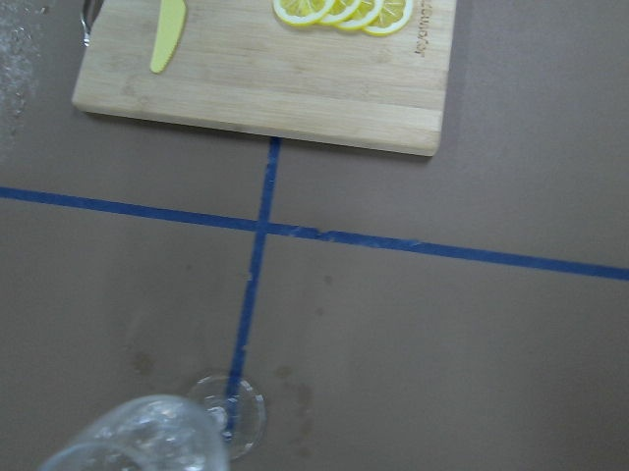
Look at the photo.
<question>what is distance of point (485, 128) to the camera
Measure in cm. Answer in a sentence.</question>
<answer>Point (485, 128) has a depth from the camera of 40.5 centimeters.</answer>
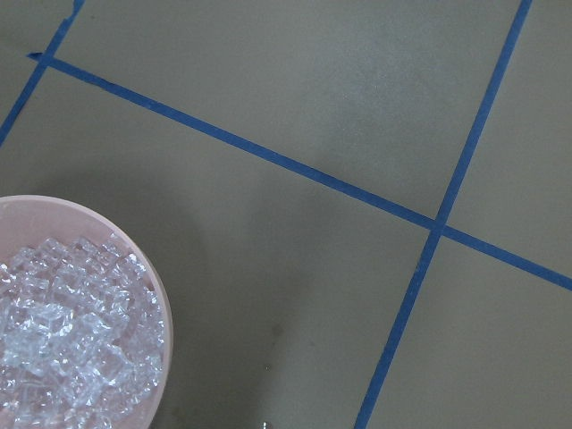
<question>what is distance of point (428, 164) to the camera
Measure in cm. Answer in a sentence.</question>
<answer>Point (428, 164) has a depth from the camera of 38.0 centimeters.</answer>
